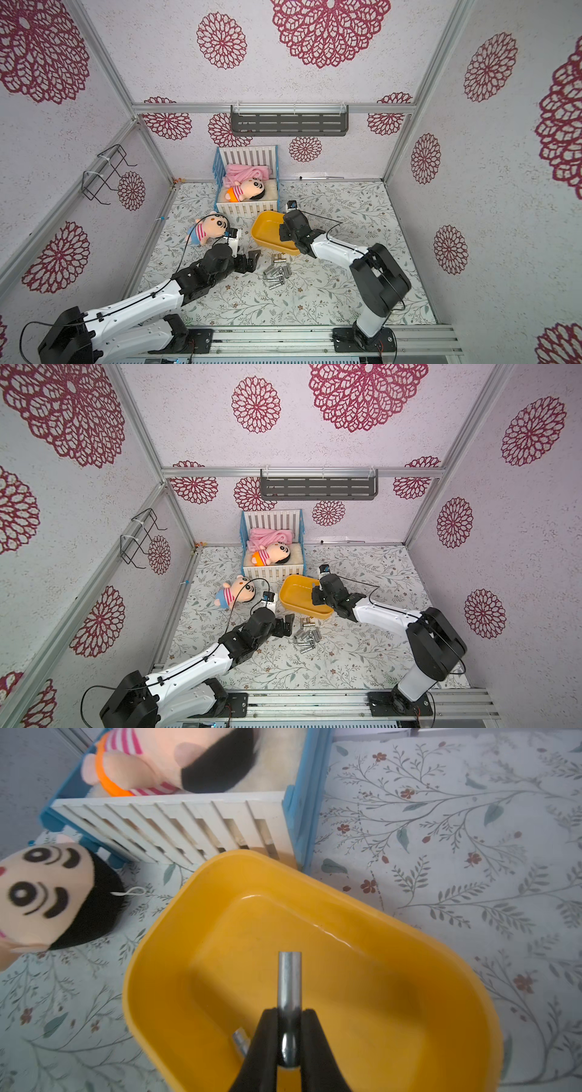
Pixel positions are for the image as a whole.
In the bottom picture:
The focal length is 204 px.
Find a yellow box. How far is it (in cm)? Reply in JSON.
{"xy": [201, 947], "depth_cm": 22.9}
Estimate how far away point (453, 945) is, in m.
0.187
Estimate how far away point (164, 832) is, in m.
0.225
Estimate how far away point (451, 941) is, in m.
0.188
